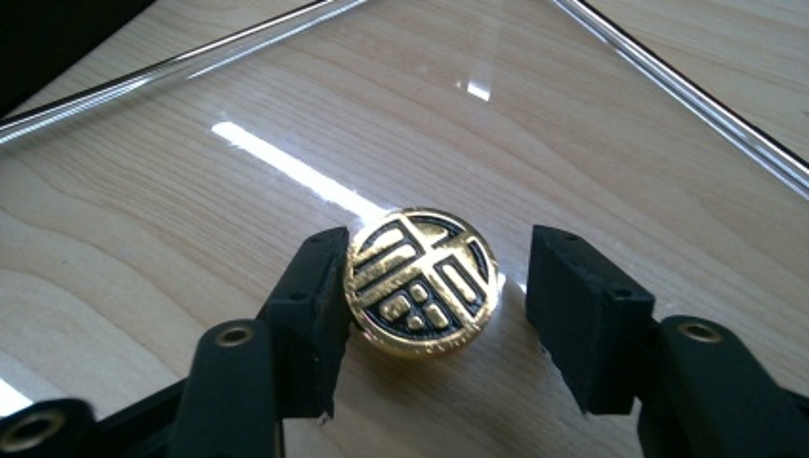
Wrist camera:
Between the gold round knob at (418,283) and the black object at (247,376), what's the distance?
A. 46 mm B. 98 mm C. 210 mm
A.
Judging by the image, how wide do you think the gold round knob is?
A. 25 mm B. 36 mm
B.
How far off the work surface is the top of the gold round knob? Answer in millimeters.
19 mm
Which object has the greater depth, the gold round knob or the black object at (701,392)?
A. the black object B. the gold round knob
B.
